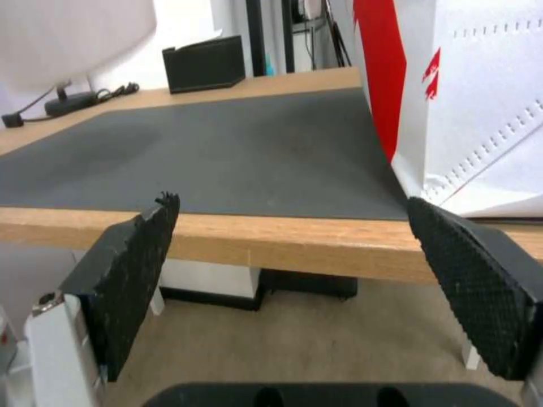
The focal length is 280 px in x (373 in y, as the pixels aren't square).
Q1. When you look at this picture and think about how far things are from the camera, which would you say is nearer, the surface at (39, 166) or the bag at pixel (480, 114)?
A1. The bag at pixel (480, 114)

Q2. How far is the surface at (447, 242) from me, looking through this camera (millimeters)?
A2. 98mm

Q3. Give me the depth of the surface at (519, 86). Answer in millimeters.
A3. 179mm

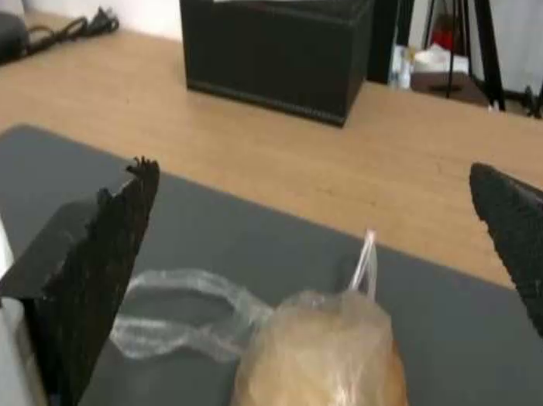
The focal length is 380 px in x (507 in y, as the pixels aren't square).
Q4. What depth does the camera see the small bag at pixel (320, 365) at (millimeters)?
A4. 147mm

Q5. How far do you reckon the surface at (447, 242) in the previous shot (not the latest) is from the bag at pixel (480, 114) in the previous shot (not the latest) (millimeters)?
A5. 135mm

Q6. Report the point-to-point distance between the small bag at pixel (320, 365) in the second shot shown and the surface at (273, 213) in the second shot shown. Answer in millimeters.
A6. 166mm

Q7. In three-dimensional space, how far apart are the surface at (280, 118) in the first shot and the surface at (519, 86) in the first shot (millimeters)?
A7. 344mm

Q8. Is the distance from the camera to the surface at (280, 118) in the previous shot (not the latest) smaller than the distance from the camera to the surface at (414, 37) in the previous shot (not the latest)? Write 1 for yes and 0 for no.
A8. 0

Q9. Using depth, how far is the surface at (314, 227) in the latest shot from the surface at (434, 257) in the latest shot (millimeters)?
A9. 90mm

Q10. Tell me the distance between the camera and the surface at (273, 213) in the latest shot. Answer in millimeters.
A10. 307mm

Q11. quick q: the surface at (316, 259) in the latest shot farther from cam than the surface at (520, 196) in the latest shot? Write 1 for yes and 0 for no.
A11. 1

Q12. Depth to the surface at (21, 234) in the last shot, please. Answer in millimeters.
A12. 291mm

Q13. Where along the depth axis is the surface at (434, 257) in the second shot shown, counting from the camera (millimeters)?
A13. 275mm

